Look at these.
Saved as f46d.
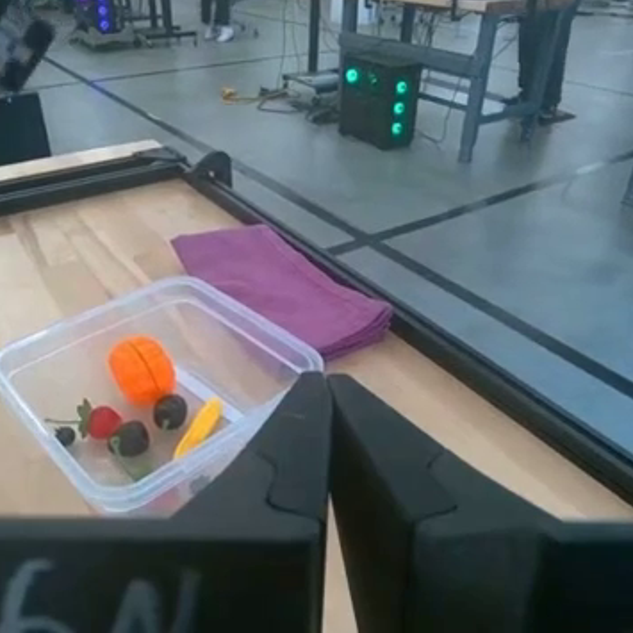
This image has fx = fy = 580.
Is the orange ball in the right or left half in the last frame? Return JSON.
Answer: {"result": "left"}
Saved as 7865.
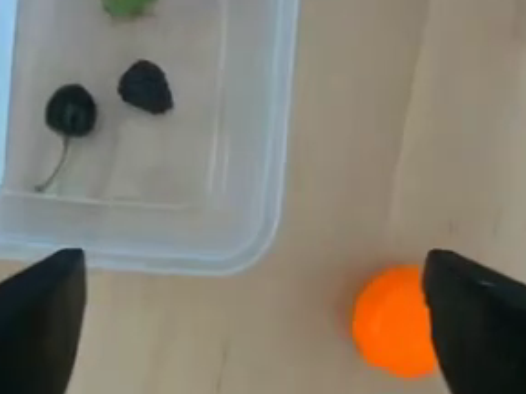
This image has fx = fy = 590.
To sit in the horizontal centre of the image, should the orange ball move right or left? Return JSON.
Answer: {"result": "left"}
